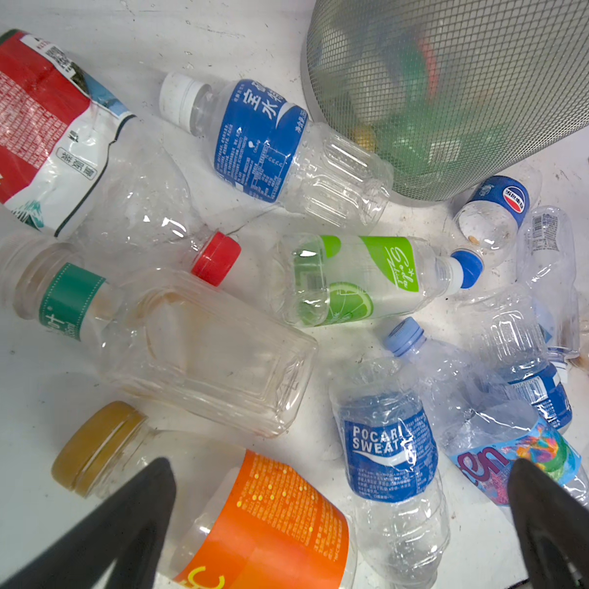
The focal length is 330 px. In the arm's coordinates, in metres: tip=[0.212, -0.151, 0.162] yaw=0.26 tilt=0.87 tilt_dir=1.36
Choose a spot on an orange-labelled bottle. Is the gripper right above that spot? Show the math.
Orange-labelled bottle: pixel (270, 521)
Spot straight below the gripper: (235, 432)
Error right in the picture ~ 0.010 m
Error up in the picture ~ -0.036 m
Picture right, in the arm's axes = (cos(yaw), sin(yaw)) = (cos(0.26), sin(0.26)) = (0.966, 0.257)
Picture up, in the arm's axes = (-sin(yaw), cos(yaw)) = (-0.257, 0.966)
Move = error right * picture right + error up * picture up = 0.010 * (0.966, 0.257) + (-0.036) * (-0.257, 0.966) = (0.019, -0.032) m
Target = tip + move = (0.212, -0.151) + (0.019, -0.032) = (0.231, -0.183) m
Distance to move = sqrt(0.019**2 + (-0.032)**2) = 0.037 m
Lined up (within 0.02 m)? 0.037 >= 0.02, so no
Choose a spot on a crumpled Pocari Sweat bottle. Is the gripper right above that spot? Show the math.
Crumpled Pocari Sweat bottle: pixel (386, 459)
Spot straight below the gripper: (235, 432)
Error right in the picture ~ 0.080 m
Error up in the picture ~ -0.014 m
Picture right, in the arm's axes = (cos(yaw), sin(yaw)) = (cos(0.26), sin(0.26)) = (0.966, 0.257)
Picture up, in the arm's axes = (-sin(yaw), cos(yaw)) = (-0.257, 0.966)
Move = error right * picture right + error up * picture up = 0.080 * (0.966, 0.257) + (-0.014) * (-0.257, 0.966) = (0.081, 0.007) m
Target = tip + move = (0.212, -0.151) + (0.081, 0.007) = (0.293, -0.144) m
Distance to move = sqrt(0.081**2 + 0.007**2) = 0.081 m
Lined up (within 0.02 m)? 0.081 >= 0.02, so no
